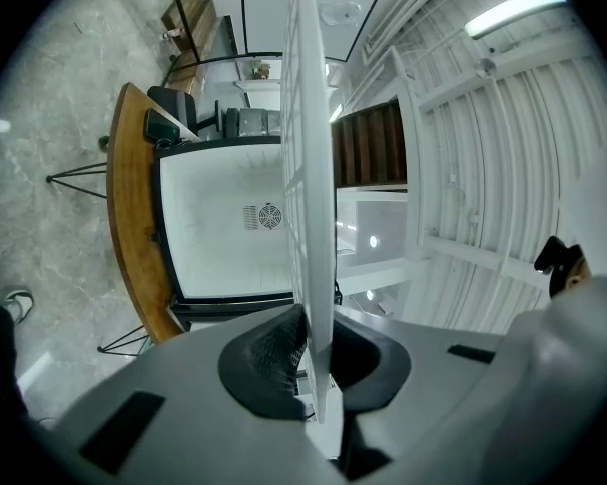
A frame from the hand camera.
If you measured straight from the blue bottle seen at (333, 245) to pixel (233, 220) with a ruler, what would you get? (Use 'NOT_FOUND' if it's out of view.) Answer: NOT_FOUND
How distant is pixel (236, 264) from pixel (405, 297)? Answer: 2.078 m
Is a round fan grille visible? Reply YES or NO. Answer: YES
